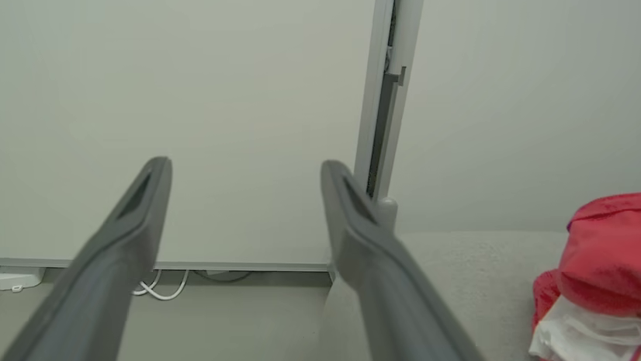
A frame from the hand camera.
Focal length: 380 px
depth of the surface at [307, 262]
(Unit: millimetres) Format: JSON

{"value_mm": 846}

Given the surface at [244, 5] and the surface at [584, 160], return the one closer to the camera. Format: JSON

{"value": "surface at [244, 5]"}

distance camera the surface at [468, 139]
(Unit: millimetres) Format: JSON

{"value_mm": 769}

